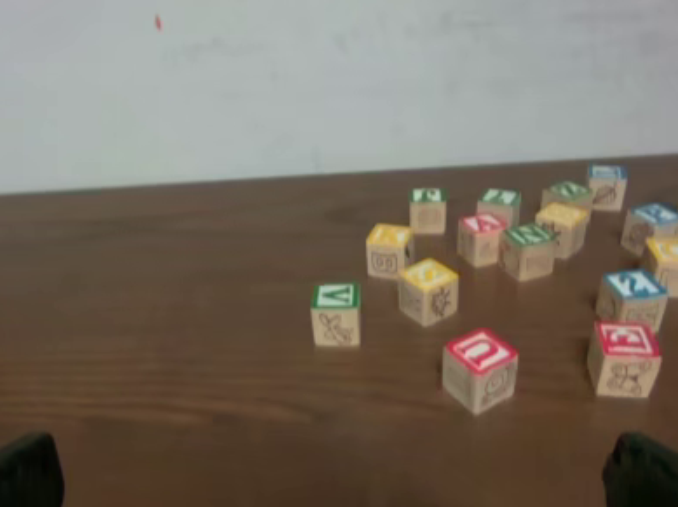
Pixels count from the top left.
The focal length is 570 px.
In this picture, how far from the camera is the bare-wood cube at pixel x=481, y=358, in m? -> Approximately 0.308 metres.
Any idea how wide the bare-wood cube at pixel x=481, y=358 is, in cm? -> Looks like 4.6 centimetres.
